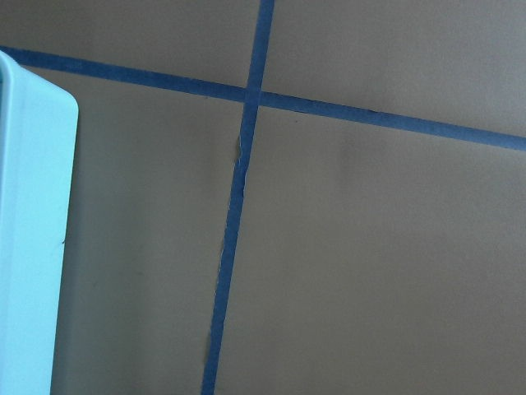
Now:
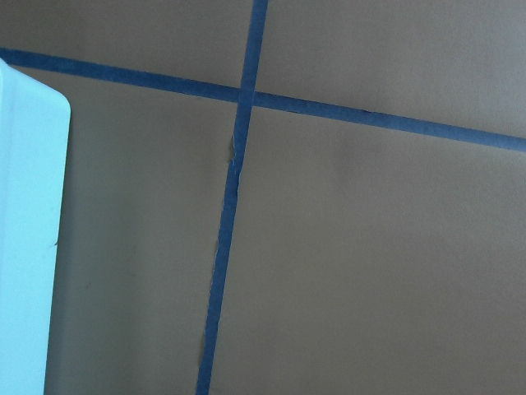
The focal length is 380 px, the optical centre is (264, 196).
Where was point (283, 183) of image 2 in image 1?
[289, 182]
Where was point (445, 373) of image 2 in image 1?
[450, 374]
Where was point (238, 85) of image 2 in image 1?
[245, 85]
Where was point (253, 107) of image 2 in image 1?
[259, 107]
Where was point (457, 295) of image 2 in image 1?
[463, 296]
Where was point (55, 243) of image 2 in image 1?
[62, 242]
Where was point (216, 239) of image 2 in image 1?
[222, 239]
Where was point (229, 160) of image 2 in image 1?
[235, 160]
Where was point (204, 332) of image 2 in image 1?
[209, 331]
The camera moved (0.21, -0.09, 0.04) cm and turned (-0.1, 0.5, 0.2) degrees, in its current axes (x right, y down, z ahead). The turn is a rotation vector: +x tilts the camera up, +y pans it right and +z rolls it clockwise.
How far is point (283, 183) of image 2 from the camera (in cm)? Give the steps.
Match in image 1: (289, 182)
Lens distortion: small
Corrected for the turn = (289, 182) rotated by (0.1, -0.5, -0.2) degrees = (286, 181)
Shift in x = 286 - 283 = 3 px, too small to triangulate
Depth by eye ~ 28.1 cm
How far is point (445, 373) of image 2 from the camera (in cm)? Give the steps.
Match in image 1: (450, 374)
Lens distortion: small
Corrected for the turn = (450, 374) rotated by (0.1, -0.5, -0.2) degrees = (446, 372)
Shift in x = 446 - 445 = 1 px, too small to triangulate
Depth by eye ~ 32.0 cm
